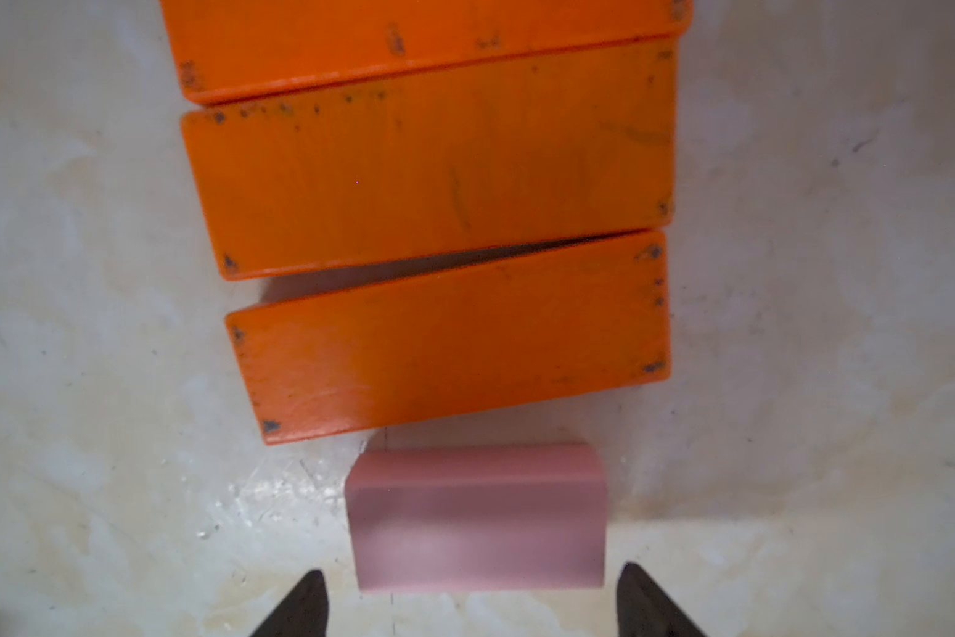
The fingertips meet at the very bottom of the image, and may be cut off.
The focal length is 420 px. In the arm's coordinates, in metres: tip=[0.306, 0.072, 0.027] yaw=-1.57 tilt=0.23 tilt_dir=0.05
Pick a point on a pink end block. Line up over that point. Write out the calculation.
Pink end block: pixel (474, 517)
Where the gripper would land: (463, 596)
Error right in the image ~ 0.002 m
Error up in the image ~ 0.019 m
Image right, in the arm's axes = (cos(yaw), sin(yaw)) = (cos(-1.57), sin(-1.57)) = (0.001, -1.000)
Image up, in the arm's axes = (-sin(yaw), cos(yaw)) = (1.000, 0.001)
Move = error right * image right + error up * image up = 0.002 * (0.001, -1.000) + 0.019 * (1.000, 0.001) = (0.019, -0.002) m
Target = tip + move = (0.306, 0.072) + (0.019, -0.002) = (0.325, 0.070) m
Length of the move = sqrt(0.019**2 + (-0.002)**2) = 0.019 m
Lined up before moving (within 0.02 m)? 0.019 < 0.02, so yes
